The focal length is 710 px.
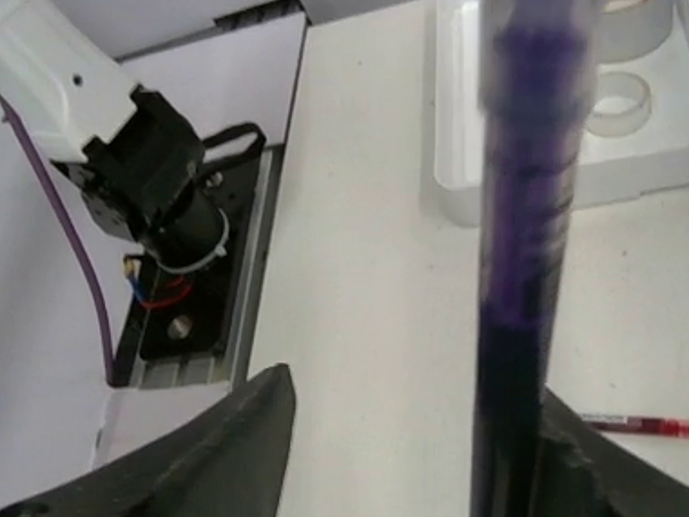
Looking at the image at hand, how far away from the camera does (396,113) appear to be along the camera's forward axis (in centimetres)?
61.3

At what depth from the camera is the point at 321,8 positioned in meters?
0.781

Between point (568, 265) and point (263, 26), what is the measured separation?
0.458m

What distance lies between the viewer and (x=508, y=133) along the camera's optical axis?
6.8 centimetres

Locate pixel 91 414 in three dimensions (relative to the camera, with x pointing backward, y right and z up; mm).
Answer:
(-545, -187, -117)

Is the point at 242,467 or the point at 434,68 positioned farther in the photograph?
the point at 434,68

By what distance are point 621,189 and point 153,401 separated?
36.2 cm

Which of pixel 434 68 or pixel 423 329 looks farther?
pixel 434 68

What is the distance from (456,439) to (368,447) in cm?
5.6

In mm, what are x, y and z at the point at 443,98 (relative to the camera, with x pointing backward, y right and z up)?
(-573, 80, 127)

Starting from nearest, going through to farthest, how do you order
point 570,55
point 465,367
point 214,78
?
1. point 570,55
2. point 465,367
3. point 214,78

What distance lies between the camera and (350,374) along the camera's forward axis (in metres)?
0.473

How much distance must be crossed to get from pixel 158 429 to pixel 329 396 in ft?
0.425

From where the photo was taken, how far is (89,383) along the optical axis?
0.564 metres

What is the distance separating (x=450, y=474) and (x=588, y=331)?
122 mm

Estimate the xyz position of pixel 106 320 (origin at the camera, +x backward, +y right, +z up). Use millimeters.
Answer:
(-589, -189, -50)

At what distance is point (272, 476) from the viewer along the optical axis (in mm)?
139

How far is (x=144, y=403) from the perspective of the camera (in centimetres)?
53.0

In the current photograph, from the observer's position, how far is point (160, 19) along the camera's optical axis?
0.808 metres

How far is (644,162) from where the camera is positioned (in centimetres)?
44.4

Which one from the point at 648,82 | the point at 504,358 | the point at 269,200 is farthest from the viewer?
the point at 269,200

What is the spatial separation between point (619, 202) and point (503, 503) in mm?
409

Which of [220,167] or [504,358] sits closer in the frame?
[504,358]
